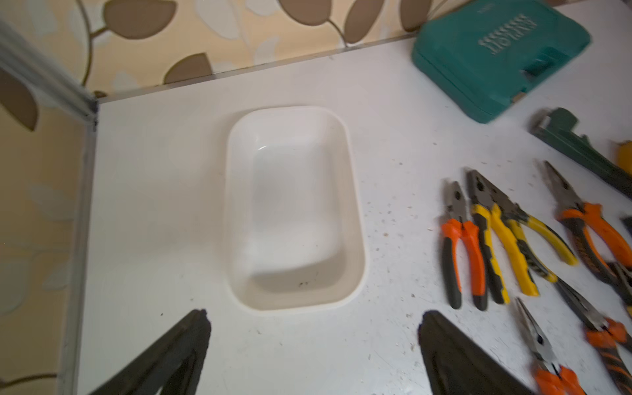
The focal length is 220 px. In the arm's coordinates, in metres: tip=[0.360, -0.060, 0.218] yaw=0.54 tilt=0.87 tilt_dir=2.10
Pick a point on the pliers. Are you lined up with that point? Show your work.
Pliers: at (459, 228)
Where the gripper would land if lowered vertically: (313, 306)
Offset right in the picture ≈ 0.201 m
Offset up in the picture ≈ 0.088 m
Picture right, in the arm's axes = (cos(yaw), sin(yaw)) = (cos(0.54), sin(0.54)) = (0.858, 0.514)
Picture up, in the arm's axes = (-sin(yaw), cos(yaw)) = (-0.514, 0.858)
Move = offset right × picture right + offset up × picture up = 0.201 × (0.858, 0.514) + 0.088 × (-0.514, 0.858) = (0.127, 0.179) m
Goal = tip + move = (0.360, -0.060) + (0.127, 0.179) = (0.487, 0.119) m
Distance to move = √(0.127² + 0.179²) = 0.219 m
Lined up (within 0.02 m)? 0.219 ≥ 0.02, so no
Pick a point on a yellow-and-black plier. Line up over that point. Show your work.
Yellow-and-black plier: at (494, 206)
Where the gripper would land if lowered vertically: (313, 306)
Offset right in the picture ≈ 0.261 m
Offset up in the picture ≈ 0.118 m
Picture right, in the arm's axes = (cos(yaw), sin(yaw)) = (cos(0.54), sin(0.54)) = (0.858, 0.514)
Picture up, in the arm's axes = (-sin(yaw), cos(yaw)) = (-0.514, 0.858)
Move = offset right × picture right + offset up × picture up = 0.261 × (0.858, 0.514) + 0.118 × (-0.514, 0.858) = (0.163, 0.235) m
Goal = tip + move = (0.360, -0.060) + (0.163, 0.235) = (0.523, 0.175) m
Distance to move = √(0.163² + 0.235²) = 0.286 m
Already lined up (within 0.02 m)? 0.286 ≥ 0.02, so no
